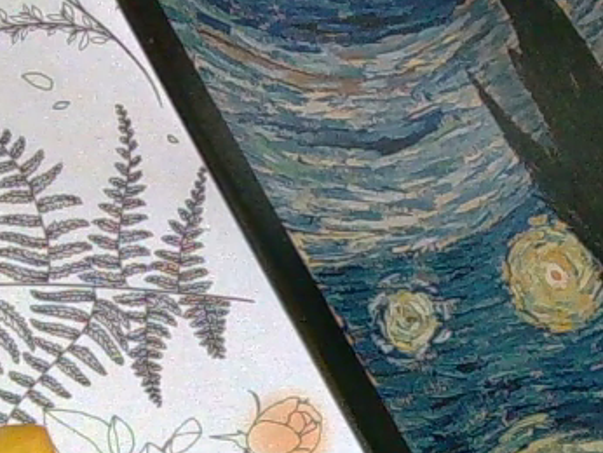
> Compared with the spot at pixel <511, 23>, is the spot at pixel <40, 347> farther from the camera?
yes
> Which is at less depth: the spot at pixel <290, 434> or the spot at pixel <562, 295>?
the spot at pixel <562, 295>
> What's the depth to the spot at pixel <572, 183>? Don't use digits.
four inches
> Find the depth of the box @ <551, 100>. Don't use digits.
four inches
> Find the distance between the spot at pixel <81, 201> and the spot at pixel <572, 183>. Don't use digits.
five inches
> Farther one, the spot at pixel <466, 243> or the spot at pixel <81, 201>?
the spot at pixel <81, 201>
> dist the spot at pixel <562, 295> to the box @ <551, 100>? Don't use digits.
one inch
